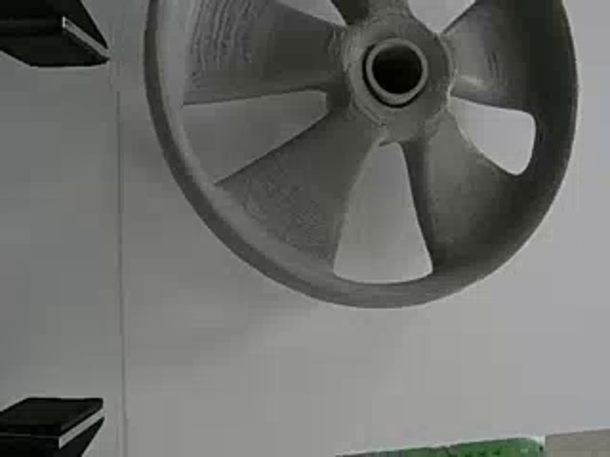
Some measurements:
- Between the spot at (284, 105) and the hub at pixel (397, 71), what's the distance? Roughly is fine. Spell it out.
- Twelve centimetres
- What distance separates the spot at (351, 406) from the camera? Roughly is fine. Spell it out.
- Thirty-six centimetres
- quick check: the hub at pixel (397, 71) or the spot at (44, 254) closer to cam?
- The hub at pixel (397, 71)
